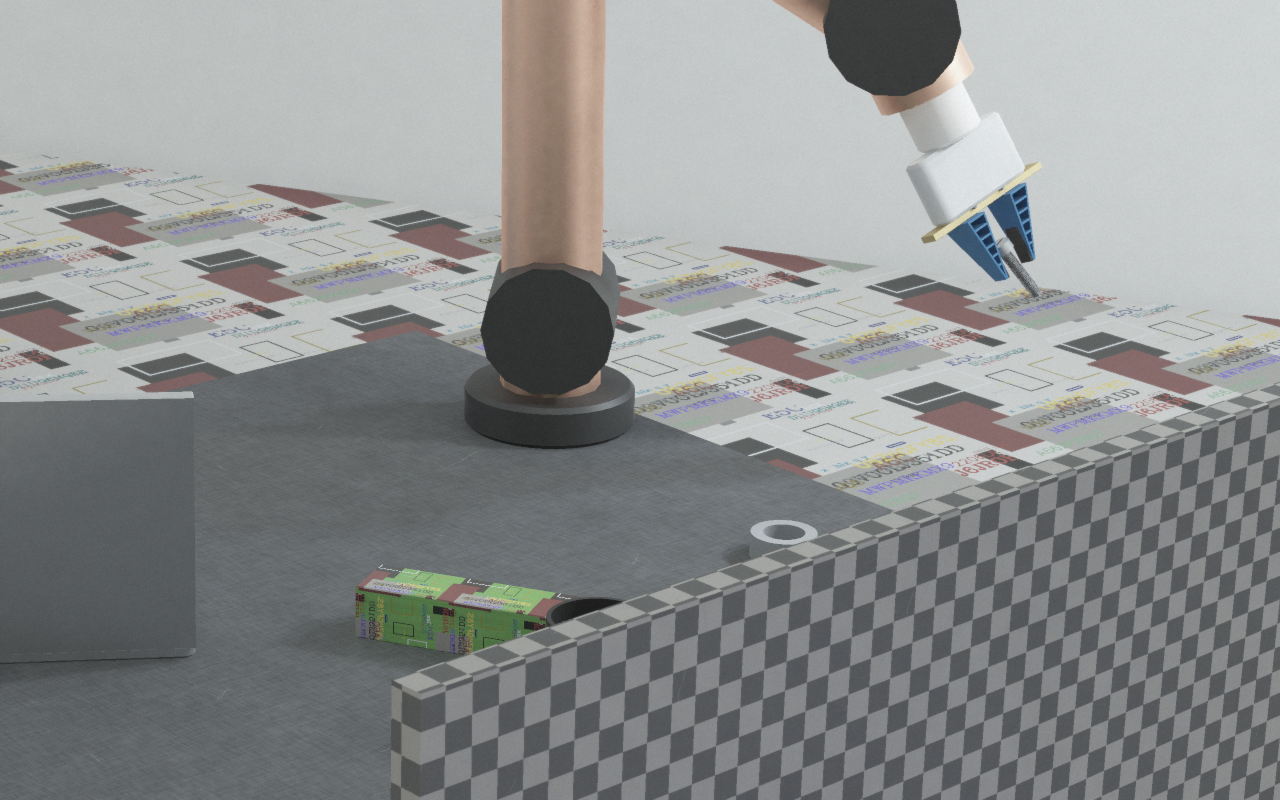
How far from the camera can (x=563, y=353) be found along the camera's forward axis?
2.551 m

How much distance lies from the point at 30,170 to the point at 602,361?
327.8 centimetres

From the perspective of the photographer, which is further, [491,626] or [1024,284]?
[1024,284]

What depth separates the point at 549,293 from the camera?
2.535 m

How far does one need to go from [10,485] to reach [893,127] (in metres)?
3.236

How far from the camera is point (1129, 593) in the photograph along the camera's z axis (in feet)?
5.664

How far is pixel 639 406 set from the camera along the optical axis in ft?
14.818

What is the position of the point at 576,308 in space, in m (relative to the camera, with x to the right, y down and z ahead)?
(-0.051, -0.074, 2.538)

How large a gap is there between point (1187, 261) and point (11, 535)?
324.8 cm

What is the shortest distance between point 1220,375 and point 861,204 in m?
0.749

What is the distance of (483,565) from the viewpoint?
2.325 m

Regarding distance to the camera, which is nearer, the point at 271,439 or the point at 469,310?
the point at 271,439

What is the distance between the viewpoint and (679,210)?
17.477 feet

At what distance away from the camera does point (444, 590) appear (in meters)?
2.177

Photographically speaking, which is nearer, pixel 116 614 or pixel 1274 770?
pixel 1274 770

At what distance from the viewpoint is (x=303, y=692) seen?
210.2 centimetres

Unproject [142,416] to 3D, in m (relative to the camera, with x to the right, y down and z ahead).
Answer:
(-0.324, 0.011, 2.052)

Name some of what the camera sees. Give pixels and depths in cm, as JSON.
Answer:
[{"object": "bolt", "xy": [1015, 266], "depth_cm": 257.1}]
